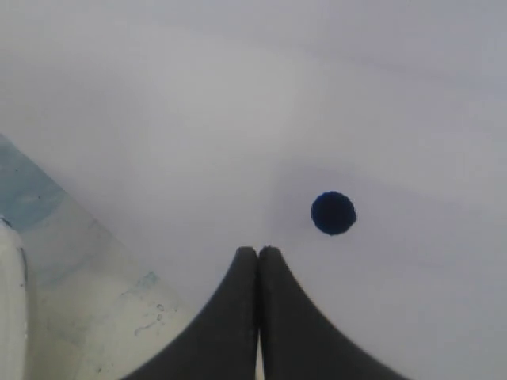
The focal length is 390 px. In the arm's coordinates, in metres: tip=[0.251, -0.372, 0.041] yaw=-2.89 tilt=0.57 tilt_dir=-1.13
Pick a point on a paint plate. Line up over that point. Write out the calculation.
Paint plate: at (13, 264)
Going straight down, the gripper lands at: (264, 272)
Offset right in the picture ≈ -0.079 m
Offset up in the picture ≈ 0.004 m
Picture right, in the arm's axes = (cos(yaw), sin(yaw)) = (cos(-2.89), sin(-2.89)) = (-0.969, -0.249)
Picture up, in the arm's axes = (-sin(yaw), cos(yaw)) = (0.249, -0.969)
Move = offset right * picture right + offset up * picture up = -0.079 * (-0.969, -0.249) + 0.004 * (0.249, -0.969) = (0.078, 0.016) m
Goal = tip + move = (0.251, -0.372) + (0.078, 0.016) = (0.329, -0.356) m
Length of the move = sqrt(0.078^2 + 0.016^2) = 0.080 m
Lined up already (within 0.02 m)? 0.080 >= 0.02, so no
